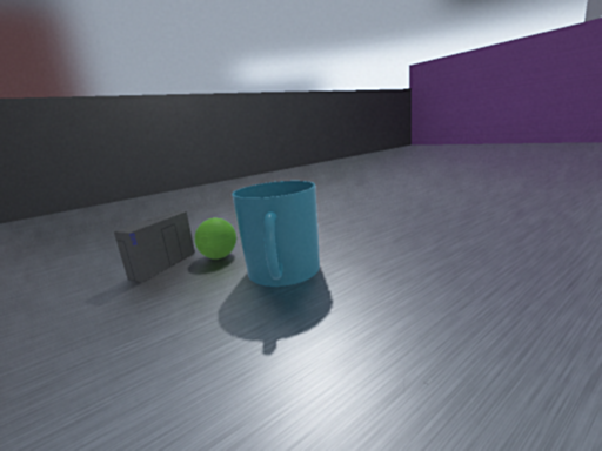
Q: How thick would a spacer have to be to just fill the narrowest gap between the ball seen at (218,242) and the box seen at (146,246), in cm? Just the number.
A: 2
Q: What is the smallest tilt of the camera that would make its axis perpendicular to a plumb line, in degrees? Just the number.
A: 18
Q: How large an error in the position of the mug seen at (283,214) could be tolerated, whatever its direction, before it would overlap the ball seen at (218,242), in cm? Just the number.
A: 4
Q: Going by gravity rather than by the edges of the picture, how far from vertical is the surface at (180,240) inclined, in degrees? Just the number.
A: 0
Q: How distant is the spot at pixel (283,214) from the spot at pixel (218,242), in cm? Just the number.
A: 13
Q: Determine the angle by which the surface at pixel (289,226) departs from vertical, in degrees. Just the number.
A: 2
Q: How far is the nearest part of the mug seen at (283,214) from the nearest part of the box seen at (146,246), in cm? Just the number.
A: 11
